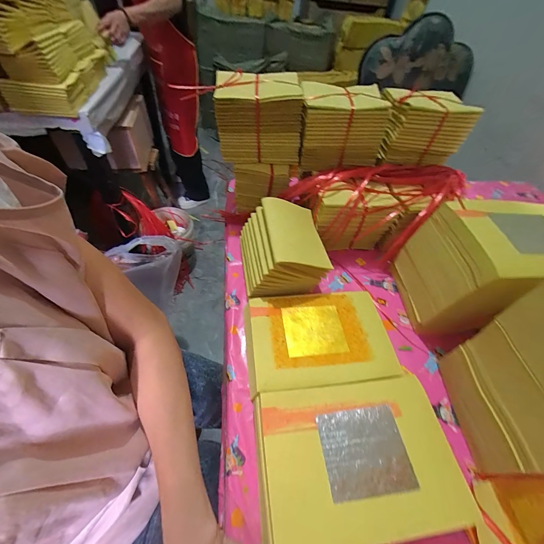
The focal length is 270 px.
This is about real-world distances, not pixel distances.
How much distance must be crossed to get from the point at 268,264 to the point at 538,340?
365 mm

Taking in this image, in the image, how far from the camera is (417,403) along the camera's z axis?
366 millimetres

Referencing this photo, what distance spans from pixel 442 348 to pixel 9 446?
568 mm

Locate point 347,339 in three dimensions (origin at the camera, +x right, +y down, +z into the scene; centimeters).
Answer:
(12.6, 11.3, 44.4)

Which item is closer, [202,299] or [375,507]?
[375,507]

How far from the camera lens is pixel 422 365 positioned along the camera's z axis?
1.525ft

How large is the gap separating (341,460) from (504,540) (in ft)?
0.591

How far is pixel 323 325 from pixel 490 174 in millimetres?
949

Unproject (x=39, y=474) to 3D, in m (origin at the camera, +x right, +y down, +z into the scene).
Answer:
(-0.166, 0.145, 0.191)

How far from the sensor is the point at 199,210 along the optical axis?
1.768 metres

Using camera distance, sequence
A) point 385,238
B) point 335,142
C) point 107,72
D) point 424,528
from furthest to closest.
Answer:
point 107,72 → point 385,238 → point 335,142 → point 424,528

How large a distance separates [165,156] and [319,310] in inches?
69.07

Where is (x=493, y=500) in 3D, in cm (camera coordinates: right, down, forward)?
(28.2, 29.0, 33.9)

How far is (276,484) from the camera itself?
304 mm

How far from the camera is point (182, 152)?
154.0 centimetres

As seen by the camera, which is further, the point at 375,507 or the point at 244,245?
the point at 244,245

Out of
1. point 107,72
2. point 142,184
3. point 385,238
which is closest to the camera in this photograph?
point 385,238

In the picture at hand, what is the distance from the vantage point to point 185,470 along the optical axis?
28.5cm

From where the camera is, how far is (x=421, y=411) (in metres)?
0.359

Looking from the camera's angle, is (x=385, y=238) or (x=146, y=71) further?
(x=146, y=71)

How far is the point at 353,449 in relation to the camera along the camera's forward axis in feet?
1.078

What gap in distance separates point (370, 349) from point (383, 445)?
0.139m

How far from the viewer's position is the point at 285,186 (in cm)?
56.6
